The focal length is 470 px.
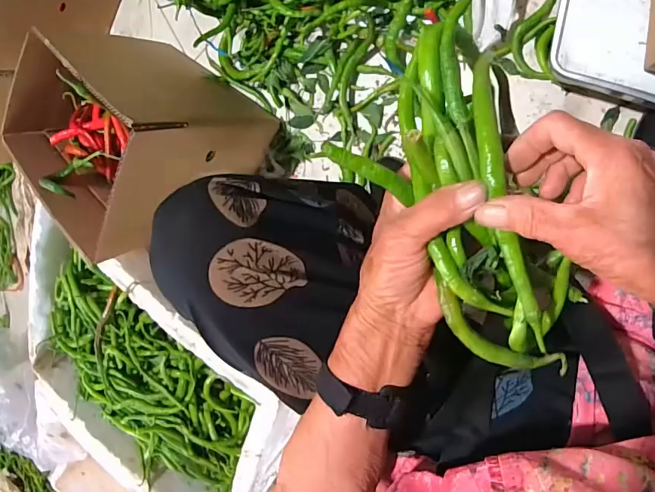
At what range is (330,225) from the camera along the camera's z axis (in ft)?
1.229

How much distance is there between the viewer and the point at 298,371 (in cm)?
35.5

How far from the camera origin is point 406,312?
0.993ft

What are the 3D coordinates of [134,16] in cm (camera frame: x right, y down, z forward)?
(-46.6, -49.9, 89.0)

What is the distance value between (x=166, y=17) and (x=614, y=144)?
0.925 metres

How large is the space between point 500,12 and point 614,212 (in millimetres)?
467

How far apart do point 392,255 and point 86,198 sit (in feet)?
1.887

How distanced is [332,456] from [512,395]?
0.469 ft

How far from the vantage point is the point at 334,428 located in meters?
0.318

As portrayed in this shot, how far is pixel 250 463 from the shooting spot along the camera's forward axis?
2.022ft

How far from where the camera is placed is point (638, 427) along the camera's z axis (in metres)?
0.238

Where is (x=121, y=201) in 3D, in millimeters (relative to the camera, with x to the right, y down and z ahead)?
(-248, -53, 513)

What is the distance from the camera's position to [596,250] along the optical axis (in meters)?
0.195

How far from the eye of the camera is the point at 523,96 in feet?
1.924

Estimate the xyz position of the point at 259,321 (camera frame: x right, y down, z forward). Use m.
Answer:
(-0.050, 0.052, 0.331)

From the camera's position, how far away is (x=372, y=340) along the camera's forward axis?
0.313 m
